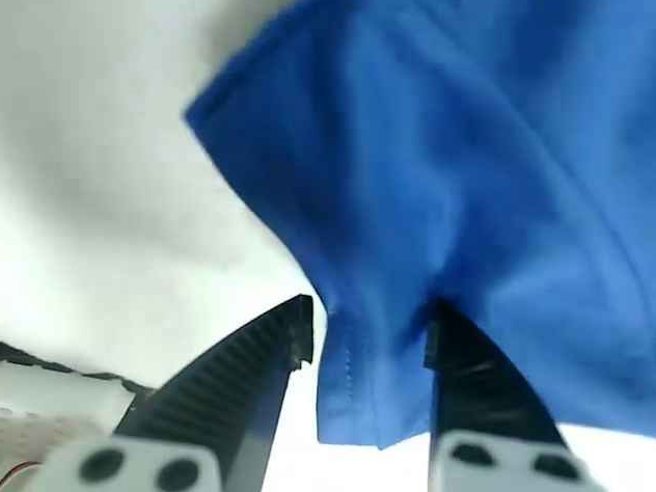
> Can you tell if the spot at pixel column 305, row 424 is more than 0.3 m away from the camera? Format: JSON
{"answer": false}
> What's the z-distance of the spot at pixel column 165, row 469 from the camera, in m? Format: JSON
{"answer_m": 0.072}
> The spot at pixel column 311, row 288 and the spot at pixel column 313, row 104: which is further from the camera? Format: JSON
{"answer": "spot at pixel column 311, row 288"}
